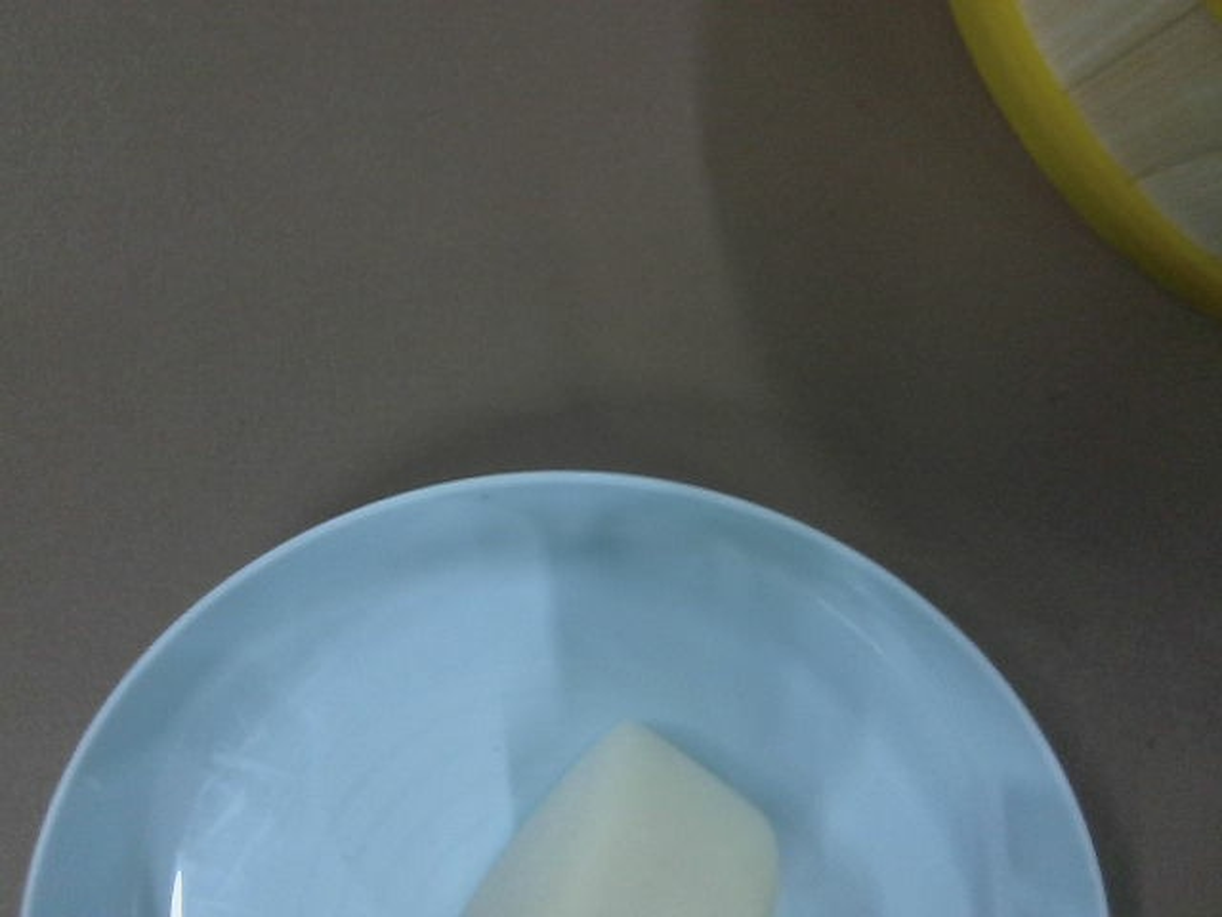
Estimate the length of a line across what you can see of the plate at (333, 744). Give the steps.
Physical span ~ 15.0 cm
Edges: (113, 694), (1012, 694)
Span in the image = 1012 - 113 = 899 px
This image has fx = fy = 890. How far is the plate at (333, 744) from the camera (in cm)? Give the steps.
Depth = focal length * physical span / span in the image = 890 * 15.0 / 899 = 14.8 cm
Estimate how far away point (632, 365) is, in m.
0.164
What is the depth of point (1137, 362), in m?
0.163
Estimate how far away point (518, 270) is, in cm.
16.2
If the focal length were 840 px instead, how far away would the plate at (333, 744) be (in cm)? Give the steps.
Depth = focal length * physical span / span in the image = 840 * 15.0 / 899 = 14.0 cm
